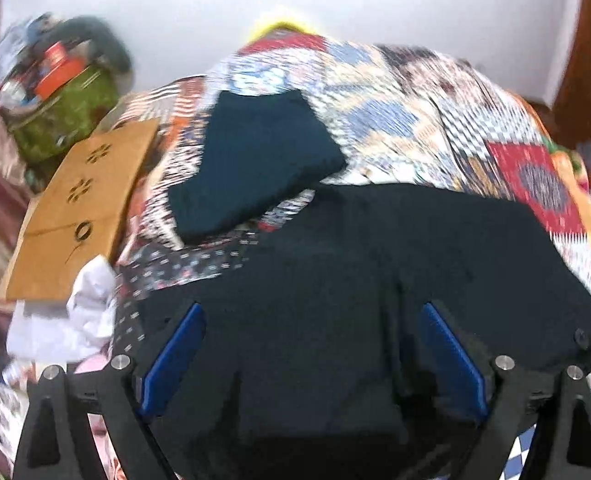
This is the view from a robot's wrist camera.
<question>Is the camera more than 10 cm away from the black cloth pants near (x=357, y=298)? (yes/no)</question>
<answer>Yes.</answer>
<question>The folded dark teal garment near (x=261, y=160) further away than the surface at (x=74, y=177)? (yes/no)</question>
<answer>No.</answer>
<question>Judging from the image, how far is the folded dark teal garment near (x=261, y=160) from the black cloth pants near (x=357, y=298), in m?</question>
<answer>That's roughly 0.273 m.</answer>
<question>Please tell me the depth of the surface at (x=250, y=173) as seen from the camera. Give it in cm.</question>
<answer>38.3 cm from the camera.</answer>
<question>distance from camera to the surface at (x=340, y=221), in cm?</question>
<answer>Roughly 23.5 cm.</answer>
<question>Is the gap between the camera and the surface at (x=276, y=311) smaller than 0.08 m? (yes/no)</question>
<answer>No.</answer>
